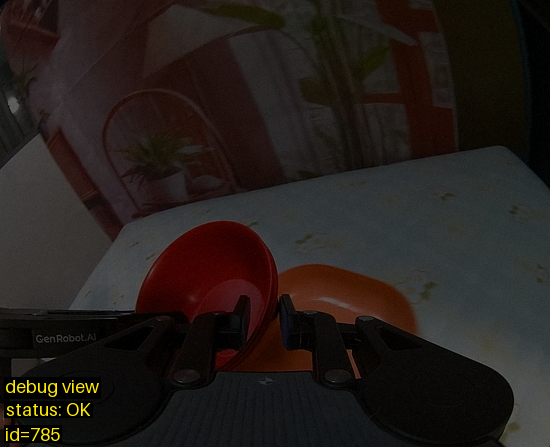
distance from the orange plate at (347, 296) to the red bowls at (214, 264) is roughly 5.1 inches
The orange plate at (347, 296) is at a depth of 9.3 inches.
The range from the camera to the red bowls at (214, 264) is 7.9 inches.
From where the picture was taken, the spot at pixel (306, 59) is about 15.0 inches away.
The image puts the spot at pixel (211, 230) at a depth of 7.6 inches.
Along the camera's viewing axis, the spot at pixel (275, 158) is 22.0 inches out.
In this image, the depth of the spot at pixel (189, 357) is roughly 2.6 inches.
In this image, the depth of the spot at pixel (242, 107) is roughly 19.2 inches.
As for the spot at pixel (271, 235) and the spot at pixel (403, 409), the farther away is the spot at pixel (271, 235).
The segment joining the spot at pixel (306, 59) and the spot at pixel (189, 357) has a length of 19.3 inches.
